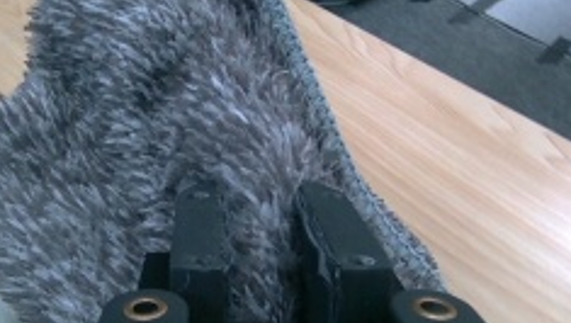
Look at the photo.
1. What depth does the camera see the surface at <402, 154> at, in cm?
37.1 centimeters
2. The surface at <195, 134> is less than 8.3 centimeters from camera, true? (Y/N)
N
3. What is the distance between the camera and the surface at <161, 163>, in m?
0.131 meters
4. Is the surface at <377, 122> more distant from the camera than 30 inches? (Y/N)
N
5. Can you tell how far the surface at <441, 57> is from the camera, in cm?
147.6 centimeters
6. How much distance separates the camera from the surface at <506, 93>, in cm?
139.8 centimeters
